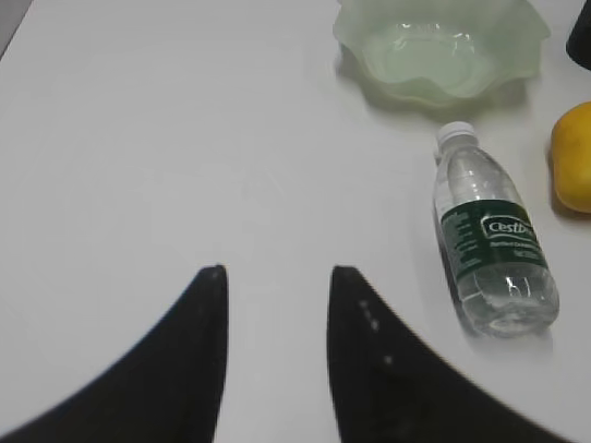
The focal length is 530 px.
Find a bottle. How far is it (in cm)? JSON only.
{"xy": [506, 285], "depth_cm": 33.3}
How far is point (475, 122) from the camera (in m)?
0.506
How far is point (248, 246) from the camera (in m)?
0.413
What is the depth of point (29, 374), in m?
0.348
